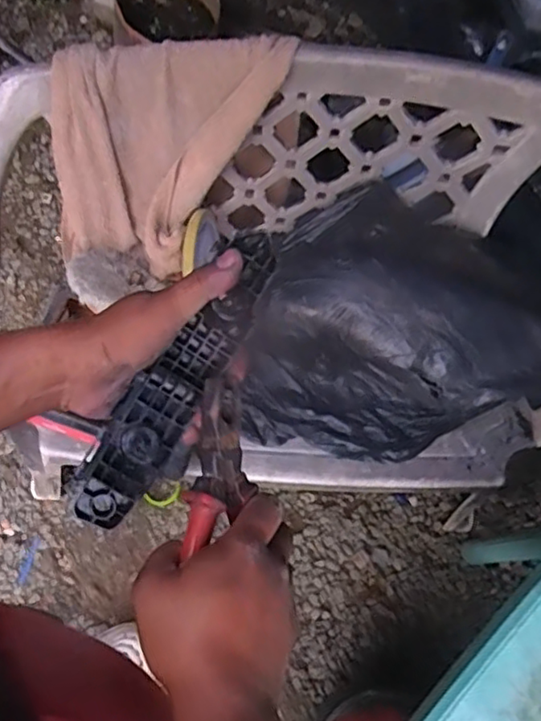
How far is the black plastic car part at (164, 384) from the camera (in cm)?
44.5
